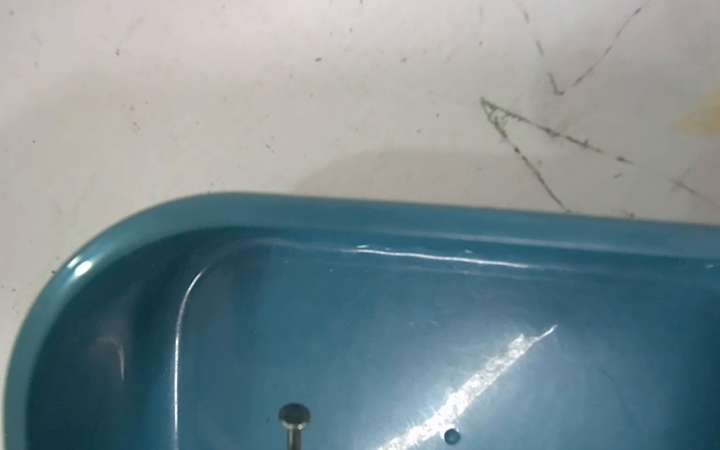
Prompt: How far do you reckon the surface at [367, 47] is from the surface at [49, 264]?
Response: around 130 mm

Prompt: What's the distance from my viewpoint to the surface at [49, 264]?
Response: around 125 mm

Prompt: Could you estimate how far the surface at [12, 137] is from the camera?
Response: around 120 mm

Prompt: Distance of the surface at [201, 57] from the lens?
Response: around 127 mm

